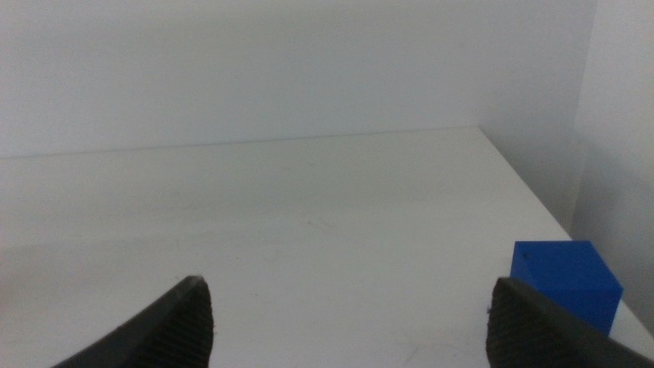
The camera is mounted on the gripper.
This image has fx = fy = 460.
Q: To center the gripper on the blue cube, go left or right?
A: right
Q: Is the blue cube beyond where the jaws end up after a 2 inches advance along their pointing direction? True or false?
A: true
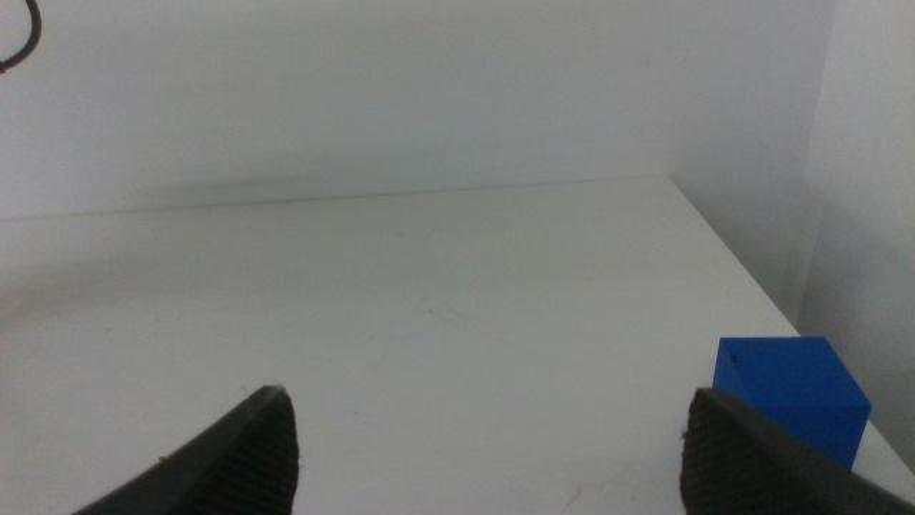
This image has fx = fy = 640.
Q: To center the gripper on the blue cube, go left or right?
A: right
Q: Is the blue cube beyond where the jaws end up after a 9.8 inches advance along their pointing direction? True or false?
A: false
